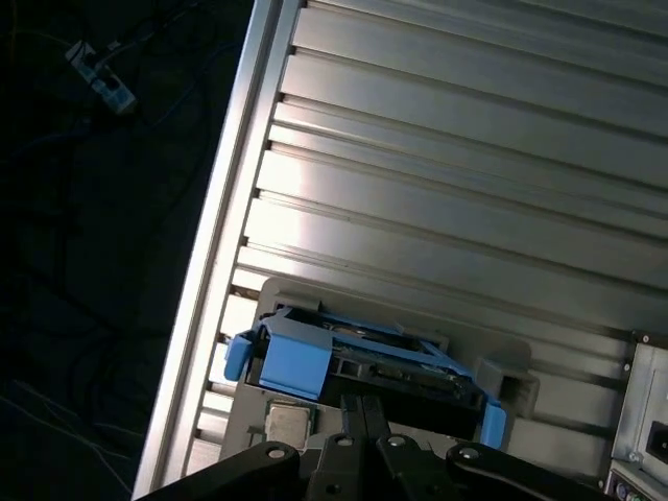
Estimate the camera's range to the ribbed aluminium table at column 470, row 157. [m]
0.33 m.

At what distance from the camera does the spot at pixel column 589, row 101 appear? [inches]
13 in.

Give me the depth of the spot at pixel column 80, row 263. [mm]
1140 mm.

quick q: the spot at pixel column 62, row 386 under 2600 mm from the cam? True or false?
True.

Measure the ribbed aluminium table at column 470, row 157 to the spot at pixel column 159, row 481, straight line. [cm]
36 cm.

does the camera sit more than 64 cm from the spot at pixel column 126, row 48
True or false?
True.

